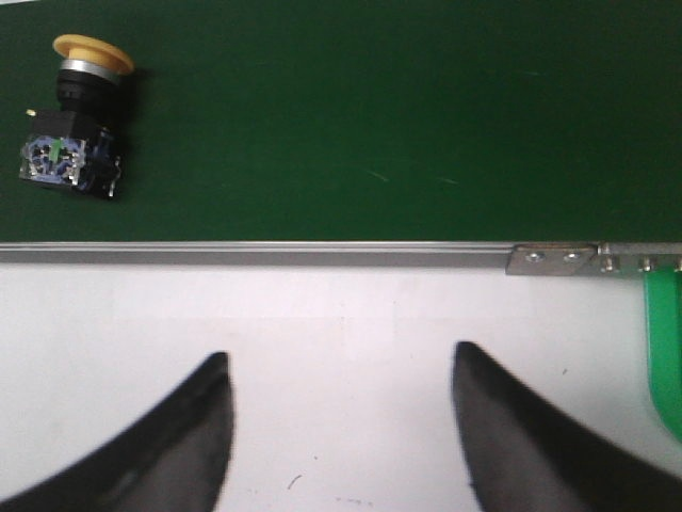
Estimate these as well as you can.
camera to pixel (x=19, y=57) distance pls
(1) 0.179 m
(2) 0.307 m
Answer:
2
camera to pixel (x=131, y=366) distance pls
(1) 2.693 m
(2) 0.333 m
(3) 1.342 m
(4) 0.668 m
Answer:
2
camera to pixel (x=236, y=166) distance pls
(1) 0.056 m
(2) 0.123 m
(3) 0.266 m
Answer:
3
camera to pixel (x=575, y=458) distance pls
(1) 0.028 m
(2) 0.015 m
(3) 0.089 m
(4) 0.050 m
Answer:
3
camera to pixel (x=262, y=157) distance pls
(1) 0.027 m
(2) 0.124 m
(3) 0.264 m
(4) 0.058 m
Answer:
3
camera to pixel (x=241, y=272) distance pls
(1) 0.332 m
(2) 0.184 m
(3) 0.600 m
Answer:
1
